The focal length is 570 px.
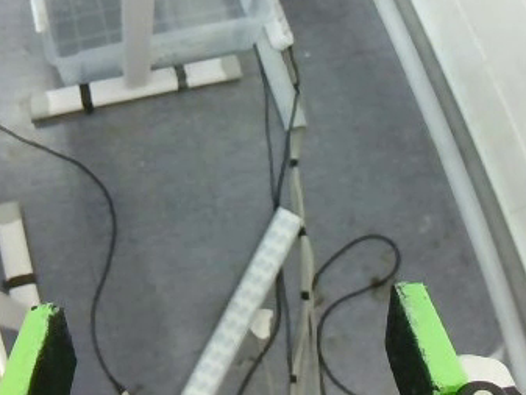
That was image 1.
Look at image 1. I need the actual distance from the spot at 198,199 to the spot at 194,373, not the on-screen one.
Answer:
0.4 metres
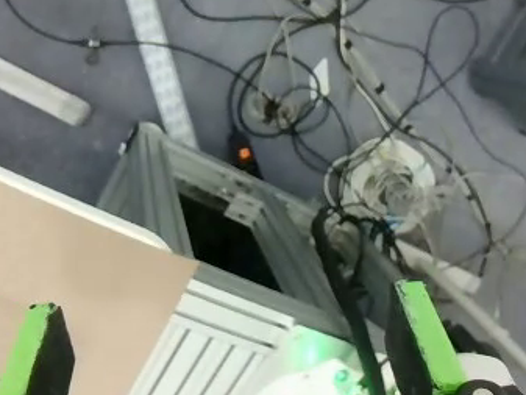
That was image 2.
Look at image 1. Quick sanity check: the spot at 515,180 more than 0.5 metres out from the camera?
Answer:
Yes
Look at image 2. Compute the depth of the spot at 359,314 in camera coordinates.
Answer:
0.7 metres
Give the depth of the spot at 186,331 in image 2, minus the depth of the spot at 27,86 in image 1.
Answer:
-0.6 metres
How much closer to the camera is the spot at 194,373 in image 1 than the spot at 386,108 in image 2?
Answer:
0.3 metres
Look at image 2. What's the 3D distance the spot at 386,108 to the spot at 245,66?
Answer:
0.4 metres
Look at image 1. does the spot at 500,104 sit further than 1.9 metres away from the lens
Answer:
No
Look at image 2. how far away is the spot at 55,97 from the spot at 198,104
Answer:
0.3 metres
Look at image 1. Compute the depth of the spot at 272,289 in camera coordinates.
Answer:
1.2 metres
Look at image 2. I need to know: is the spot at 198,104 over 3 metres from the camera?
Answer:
No
